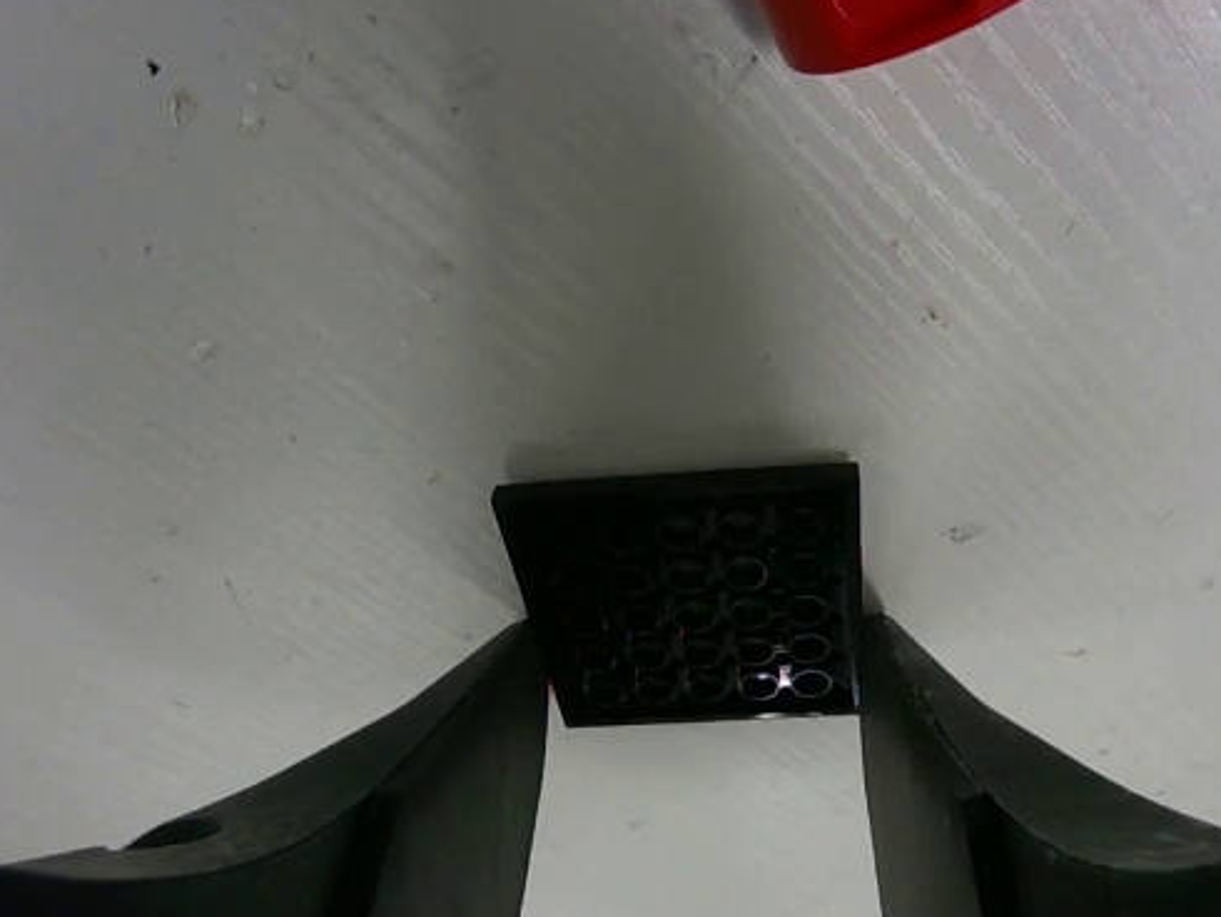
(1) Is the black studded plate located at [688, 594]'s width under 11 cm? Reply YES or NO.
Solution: YES
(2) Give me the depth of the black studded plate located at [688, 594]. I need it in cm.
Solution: 13.7 cm
